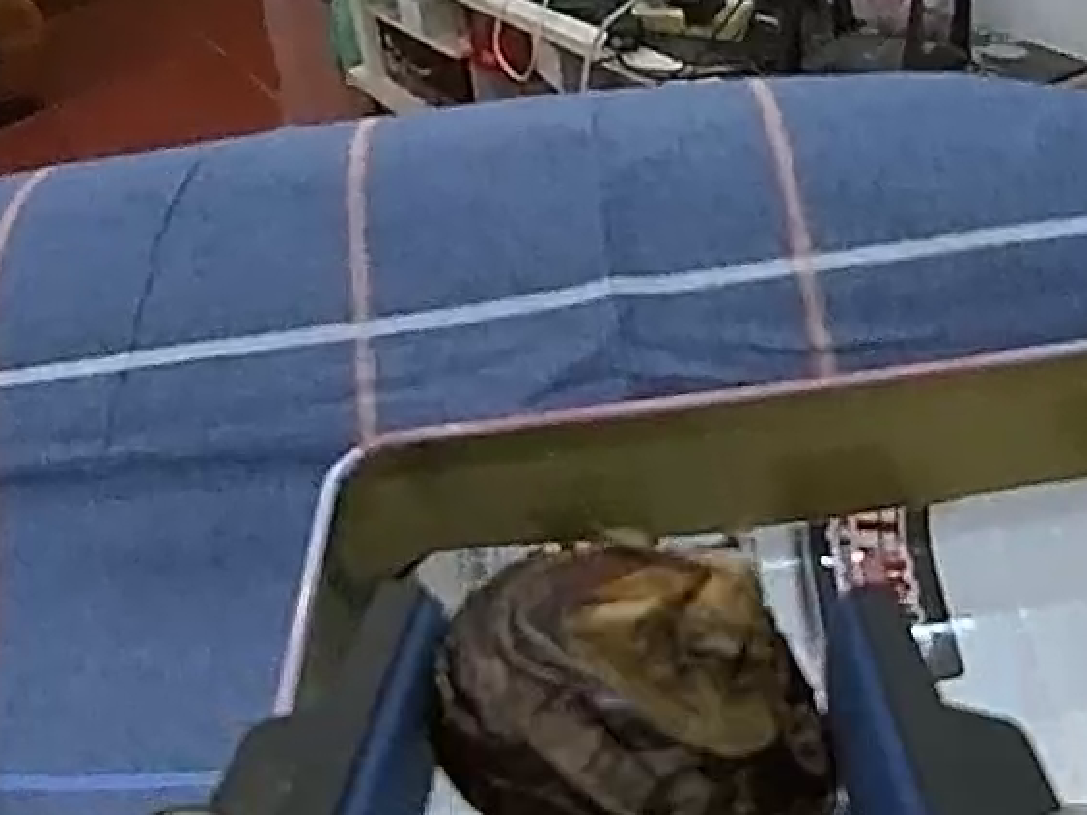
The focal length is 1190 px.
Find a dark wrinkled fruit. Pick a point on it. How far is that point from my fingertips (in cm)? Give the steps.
Where the fingertips would meet: at (630, 628), depth ≈ 13.1 cm
Dark wrinkled fruit: at (636, 715), depth ≈ 9.9 cm
Ahead = object depth - fingertip depth = 9.9 - 13.1 = -3.2 cm
Right of the fingertips ≈ 0.1 cm
Down from the fingertips ≈ 0.0 cm
Straight-line distance = sqrt(ahead^2 + right^2 + down^2) = sqrt((-3.2)^2 + 0.1^2 + 0.0^2) = 3.2 cm
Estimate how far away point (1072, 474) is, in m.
0.210
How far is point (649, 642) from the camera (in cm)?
10.3
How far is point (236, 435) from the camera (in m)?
0.227
